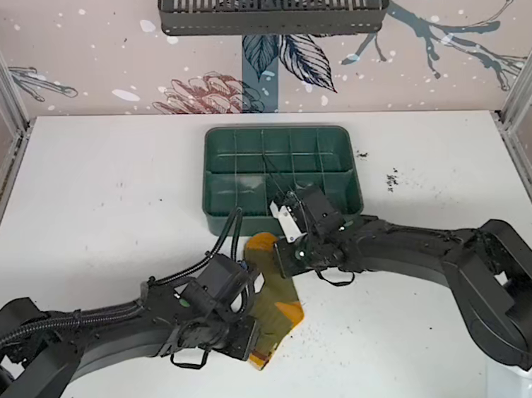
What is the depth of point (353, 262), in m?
0.72
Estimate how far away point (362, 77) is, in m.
1.20
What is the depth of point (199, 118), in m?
1.26
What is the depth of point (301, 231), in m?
0.81
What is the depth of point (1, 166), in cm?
119.8
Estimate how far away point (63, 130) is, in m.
1.24
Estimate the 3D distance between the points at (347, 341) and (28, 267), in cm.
60.5
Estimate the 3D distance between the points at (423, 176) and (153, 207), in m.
0.59
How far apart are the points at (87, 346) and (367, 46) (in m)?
0.88
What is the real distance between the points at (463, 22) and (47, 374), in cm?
101.9
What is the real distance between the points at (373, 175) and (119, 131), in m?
0.60
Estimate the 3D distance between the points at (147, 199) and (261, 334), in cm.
38.4
